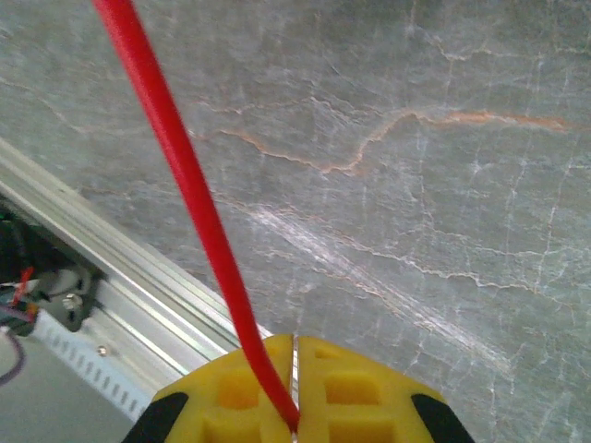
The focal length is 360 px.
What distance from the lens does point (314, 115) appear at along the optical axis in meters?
0.21

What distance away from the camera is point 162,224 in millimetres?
268

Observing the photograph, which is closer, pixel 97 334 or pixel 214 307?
pixel 214 307

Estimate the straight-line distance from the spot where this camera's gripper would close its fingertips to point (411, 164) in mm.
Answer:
136

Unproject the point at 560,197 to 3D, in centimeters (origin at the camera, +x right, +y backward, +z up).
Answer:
(12.7, -17.3, 1.0)

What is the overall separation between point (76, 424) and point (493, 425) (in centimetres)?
37.9

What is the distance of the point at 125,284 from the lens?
0.963ft

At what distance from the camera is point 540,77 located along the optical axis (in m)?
0.17

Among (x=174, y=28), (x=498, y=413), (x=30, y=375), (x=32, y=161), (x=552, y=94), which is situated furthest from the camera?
(x=30, y=375)

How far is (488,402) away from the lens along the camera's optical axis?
0.668 ft

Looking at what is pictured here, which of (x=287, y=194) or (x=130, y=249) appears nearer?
(x=287, y=194)

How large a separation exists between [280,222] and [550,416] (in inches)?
7.28

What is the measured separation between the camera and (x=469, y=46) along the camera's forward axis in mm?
176

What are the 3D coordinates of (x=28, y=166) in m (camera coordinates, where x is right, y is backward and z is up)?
(-0.237, -0.313, 0.045)

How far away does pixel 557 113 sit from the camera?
16.8 centimetres

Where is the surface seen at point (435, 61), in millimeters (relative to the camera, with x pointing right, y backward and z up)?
(69, -183, 80)

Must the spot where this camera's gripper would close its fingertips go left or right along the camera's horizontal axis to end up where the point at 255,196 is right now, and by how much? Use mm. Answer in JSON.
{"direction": "left", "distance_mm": 29}

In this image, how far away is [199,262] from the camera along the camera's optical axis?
0.858 ft

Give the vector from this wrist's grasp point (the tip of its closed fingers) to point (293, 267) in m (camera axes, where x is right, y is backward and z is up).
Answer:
(-0.004, -0.141, 0.004)

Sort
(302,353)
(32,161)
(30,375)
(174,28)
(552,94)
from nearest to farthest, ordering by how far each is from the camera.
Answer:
1. (302,353)
2. (552,94)
3. (174,28)
4. (32,161)
5. (30,375)

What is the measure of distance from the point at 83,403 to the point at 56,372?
0.137ft

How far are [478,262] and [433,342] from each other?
0.179ft

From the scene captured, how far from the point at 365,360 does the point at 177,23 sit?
0.789 feet

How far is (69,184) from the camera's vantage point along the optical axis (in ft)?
0.97

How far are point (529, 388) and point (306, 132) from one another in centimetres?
18.9

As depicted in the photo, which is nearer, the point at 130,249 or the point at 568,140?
the point at 568,140

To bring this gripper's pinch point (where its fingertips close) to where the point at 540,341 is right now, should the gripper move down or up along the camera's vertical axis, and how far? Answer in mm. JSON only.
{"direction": "down", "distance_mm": 29}
